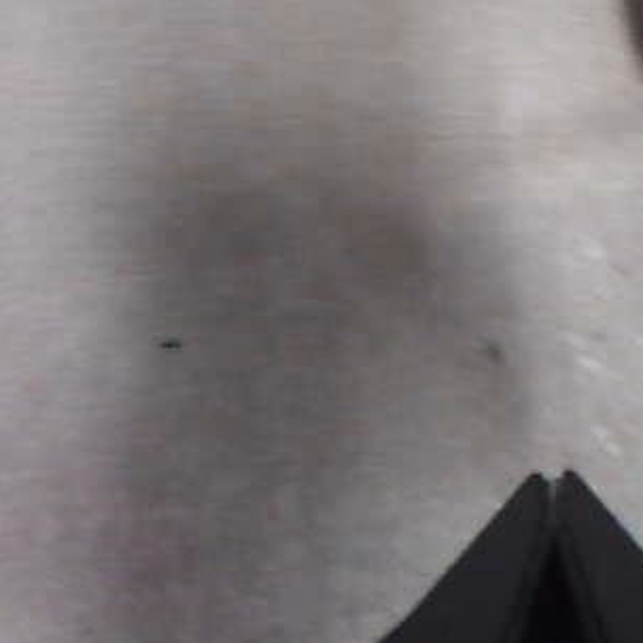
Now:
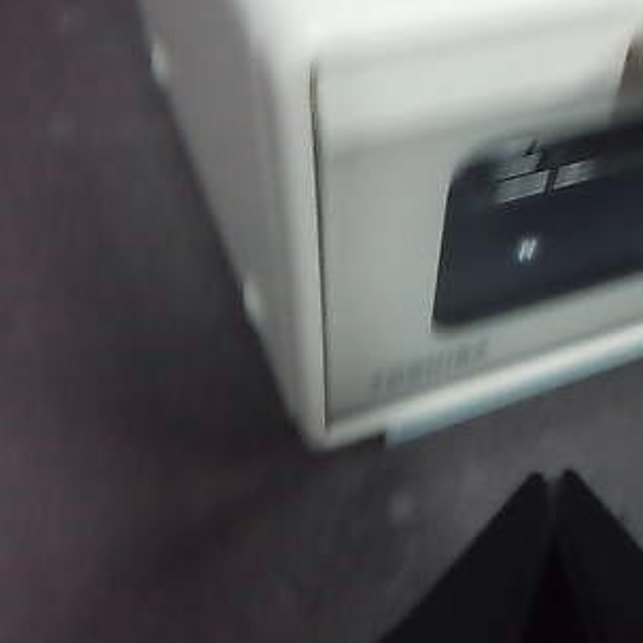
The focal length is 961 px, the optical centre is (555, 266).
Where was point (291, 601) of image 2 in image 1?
[598, 256]
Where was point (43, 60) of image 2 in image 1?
out of view
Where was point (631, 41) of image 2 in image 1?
out of view
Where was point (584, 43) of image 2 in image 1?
out of view
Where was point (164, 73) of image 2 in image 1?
out of view
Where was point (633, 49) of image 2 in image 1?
out of view
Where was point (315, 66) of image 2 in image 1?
out of view
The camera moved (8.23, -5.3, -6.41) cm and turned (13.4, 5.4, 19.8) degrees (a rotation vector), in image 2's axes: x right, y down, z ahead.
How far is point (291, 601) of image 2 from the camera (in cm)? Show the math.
Match in image 1: (598, 256)
Lens distortion: small
Corrected for the turn = (598, 256) rotated by (-13.4, -5.4, -19.8) degrees = (542, 481)
Disparity in x = 542 - 291 = 251 px
Pixels from centre = 542 - 555 = -13 px
Depth = (focal length · move right - pixels from centre · move ahead) / disparity = (961 · 8.23 - (-13) · (-6.41)) / 251 = (7909.03 - 83.33) / 251 = 7825.7 / 251 = 31.2 cm
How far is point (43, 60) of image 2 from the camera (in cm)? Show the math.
Match in image 1: out of view, so can't triangulate
Depth by eye ≈ 44.3 cm
